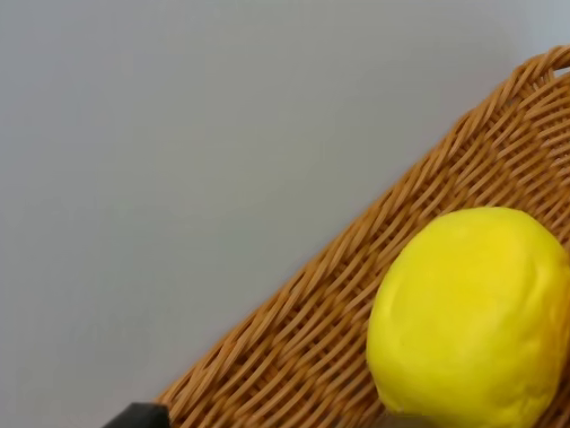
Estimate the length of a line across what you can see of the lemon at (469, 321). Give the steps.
Physical size ≈ 6.0 cm
Edges: (378, 295), (567, 350)
Size in pixels = sqrt((567 - 378)^2 + (350 - 295)^2) = 197 px
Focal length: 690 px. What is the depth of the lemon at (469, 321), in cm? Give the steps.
Depth = focal length * physical size / size in pixels = 690 * 6.0 / 197 = 21.0 cm
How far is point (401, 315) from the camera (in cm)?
20.3
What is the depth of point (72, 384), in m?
0.205
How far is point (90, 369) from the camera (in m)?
0.207
